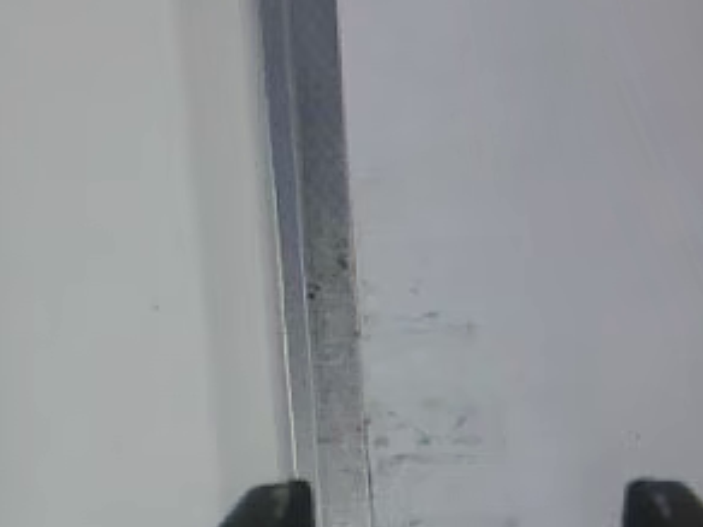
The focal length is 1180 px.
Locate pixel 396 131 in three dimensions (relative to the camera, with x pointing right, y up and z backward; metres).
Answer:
(0.010, 0.030, -0.263)

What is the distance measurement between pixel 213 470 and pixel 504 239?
0.085 m

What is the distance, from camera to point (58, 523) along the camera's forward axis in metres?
0.273

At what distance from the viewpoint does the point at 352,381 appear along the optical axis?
0.271m

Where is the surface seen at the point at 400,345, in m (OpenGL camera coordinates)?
(0.011, -0.019, -0.271)

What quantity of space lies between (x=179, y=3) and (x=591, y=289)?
113 millimetres

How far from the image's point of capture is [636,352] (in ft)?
0.917

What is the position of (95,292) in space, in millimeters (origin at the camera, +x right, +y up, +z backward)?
(-56, -6, -266)

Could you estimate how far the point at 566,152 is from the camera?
0.269m

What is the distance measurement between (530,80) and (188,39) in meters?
0.076

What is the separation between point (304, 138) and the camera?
0.857 feet

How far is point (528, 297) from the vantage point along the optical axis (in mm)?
274

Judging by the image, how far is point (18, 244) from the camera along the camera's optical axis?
0.262 m

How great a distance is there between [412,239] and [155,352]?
0.063 meters

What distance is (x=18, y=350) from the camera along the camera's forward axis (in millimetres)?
265

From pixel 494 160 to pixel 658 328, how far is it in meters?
0.058

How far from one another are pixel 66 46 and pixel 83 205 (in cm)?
3.4

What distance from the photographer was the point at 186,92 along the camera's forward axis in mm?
261
